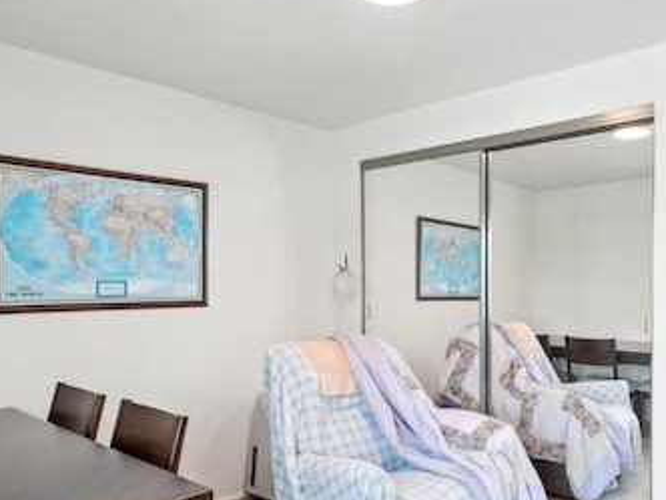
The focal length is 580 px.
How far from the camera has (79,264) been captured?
118 inches

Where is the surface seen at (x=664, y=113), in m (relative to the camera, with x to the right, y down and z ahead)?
(1.44, -0.60, 2.29)

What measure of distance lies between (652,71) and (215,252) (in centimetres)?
247

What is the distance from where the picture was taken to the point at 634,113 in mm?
2403

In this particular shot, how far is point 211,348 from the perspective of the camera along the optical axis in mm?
3431

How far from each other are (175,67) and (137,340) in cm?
138

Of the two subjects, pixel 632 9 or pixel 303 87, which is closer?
pixel 632 9

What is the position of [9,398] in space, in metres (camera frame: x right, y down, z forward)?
(-1.38, 0.66, 2.83)

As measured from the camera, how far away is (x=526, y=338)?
293 centimetres

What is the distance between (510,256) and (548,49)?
3.56ft

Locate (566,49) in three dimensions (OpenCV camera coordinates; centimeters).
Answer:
(105, -90, 245)

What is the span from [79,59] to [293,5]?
1.26 meters

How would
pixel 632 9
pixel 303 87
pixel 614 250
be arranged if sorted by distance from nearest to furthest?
pixel 632 9, pixel 614 250, pixel 303 87

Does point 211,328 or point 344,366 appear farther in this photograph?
point 211,328

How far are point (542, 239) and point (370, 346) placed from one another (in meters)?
1.09

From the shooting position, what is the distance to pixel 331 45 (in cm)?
262

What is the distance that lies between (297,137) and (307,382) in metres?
1.86

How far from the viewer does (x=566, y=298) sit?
2.81m

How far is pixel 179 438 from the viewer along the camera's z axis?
1.78 meters

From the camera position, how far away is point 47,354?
292 cm

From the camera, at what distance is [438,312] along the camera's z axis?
331 centimetres

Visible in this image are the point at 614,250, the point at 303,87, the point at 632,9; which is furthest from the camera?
the point at 303,87
